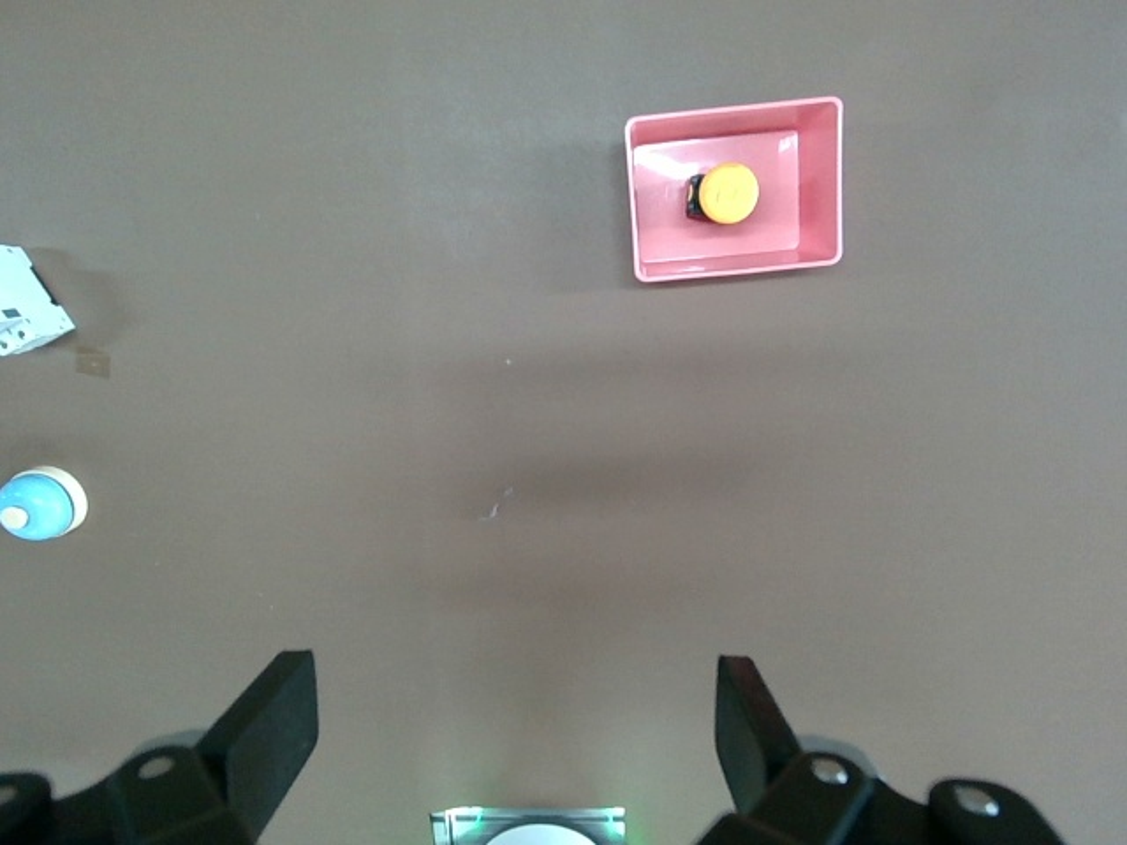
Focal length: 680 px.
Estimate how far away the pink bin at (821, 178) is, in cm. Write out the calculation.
Physical size ≈ 15.4 cm
Edges: (628, 202), (840, 180)
Size in the image = √((840 - 628)² + (202 - 180)²) = 213 px
Depth = focal length · physical size / size in the image = 680 · 15.4 / 213 = 49.2 cm
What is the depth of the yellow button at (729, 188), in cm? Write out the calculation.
Physical size ≈ 3.9 cm
Edges: (729, 162), (729, 224)
Size in the image = 224 - 162 = 62 px
Depth = focal length · physical size / size in the image = 680 · 3.9 / 62 = 42.8 cm
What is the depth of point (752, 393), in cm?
56.9
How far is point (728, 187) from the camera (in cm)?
44.9
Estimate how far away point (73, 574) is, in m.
0.624
